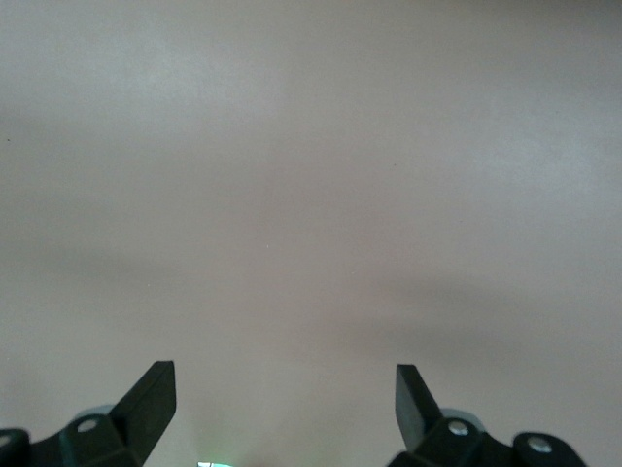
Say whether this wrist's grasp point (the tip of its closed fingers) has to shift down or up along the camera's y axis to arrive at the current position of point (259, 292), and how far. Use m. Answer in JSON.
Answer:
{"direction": "down", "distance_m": 0.029}

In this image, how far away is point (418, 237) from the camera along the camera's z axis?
561mm

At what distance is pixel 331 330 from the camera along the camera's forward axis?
0.59 meters

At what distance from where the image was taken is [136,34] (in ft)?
1.69

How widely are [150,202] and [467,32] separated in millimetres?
511

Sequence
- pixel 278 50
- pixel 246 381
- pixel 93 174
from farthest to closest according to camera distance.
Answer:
pixel 246 381 → pixel 93 174 → pixel 278 50

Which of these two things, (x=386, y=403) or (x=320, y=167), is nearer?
(x=320, y=167)

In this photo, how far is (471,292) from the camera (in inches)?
22.61

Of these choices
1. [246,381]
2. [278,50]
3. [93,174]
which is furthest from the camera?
[246,381]

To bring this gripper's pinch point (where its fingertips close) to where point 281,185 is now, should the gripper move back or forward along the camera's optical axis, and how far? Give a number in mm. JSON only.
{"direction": "forward", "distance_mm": 387}

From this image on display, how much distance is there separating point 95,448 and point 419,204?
0.51 metres

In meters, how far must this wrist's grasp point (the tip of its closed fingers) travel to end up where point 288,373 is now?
0.47

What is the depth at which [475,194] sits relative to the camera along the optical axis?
54.8cm

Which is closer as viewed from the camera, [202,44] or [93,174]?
[202,44]

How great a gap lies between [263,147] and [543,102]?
1.311 ft

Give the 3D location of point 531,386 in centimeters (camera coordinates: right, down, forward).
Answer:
(35.0, 24.4, 59.9)

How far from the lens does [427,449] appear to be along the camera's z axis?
98mm

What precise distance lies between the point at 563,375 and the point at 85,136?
0.82 meters

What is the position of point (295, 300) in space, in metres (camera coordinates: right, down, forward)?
(-0.027, 0.101, 0.582)

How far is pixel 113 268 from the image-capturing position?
1.895 feet

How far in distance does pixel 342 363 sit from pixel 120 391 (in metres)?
0.37

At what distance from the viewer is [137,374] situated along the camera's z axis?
61.0cm

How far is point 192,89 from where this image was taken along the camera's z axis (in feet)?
1.73

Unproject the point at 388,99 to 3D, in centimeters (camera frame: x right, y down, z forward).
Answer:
(10.5, -19.0, 52.6)

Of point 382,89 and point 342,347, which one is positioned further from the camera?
point 342,347

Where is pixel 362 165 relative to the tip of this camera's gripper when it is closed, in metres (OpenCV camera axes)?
(0.082, -0.159, 0.380)

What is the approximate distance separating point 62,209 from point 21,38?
0.24m
